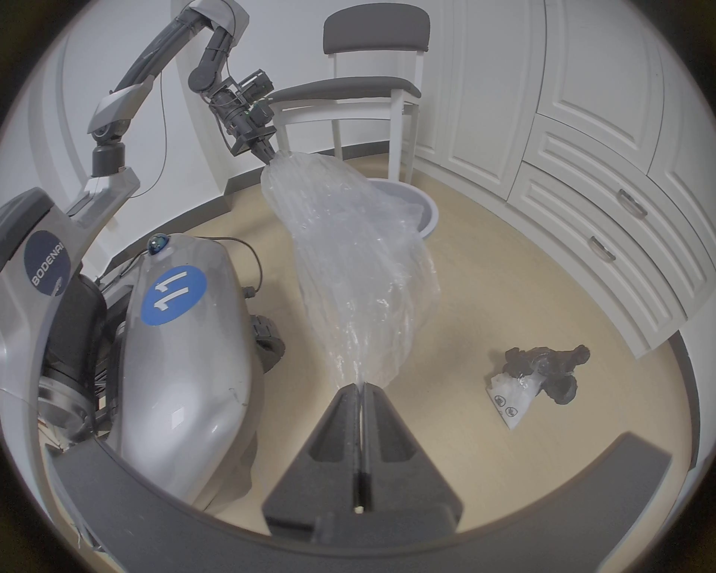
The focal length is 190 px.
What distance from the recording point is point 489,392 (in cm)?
29.8

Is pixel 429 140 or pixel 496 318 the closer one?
pixel 496 318

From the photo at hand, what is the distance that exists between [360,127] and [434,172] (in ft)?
2.02

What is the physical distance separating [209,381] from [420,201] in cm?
39.0

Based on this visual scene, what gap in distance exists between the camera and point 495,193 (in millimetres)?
651

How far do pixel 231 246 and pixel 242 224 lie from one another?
0.508 ft

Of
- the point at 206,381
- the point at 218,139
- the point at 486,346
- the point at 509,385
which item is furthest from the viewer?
the point at 218,139

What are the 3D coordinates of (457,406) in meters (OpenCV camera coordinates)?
(0.187, 0.223, 0.303)

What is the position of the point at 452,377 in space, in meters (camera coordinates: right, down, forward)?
(0.188, 0.177, 0.340)

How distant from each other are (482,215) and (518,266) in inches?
11.92

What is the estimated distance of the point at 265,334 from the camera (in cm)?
30.3

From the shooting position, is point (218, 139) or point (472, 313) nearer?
point (472, 313)

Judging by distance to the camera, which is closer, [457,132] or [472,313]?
[472,313]

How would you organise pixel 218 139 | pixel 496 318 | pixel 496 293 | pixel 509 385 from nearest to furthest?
pixel 509 385
pixel 496 318
pixel 496 293
pixel 218 139

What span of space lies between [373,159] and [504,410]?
4.698 feet

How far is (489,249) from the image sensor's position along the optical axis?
56.8 centimetres

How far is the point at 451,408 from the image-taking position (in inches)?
11.91

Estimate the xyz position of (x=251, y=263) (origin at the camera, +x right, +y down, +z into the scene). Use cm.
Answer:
(-34.5, -7.7, 57.5)

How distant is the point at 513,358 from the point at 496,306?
194 millimetres

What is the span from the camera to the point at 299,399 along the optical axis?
1.078 ft

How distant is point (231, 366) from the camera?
156mm

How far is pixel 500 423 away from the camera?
268 millimetres

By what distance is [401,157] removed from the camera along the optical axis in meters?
1.08
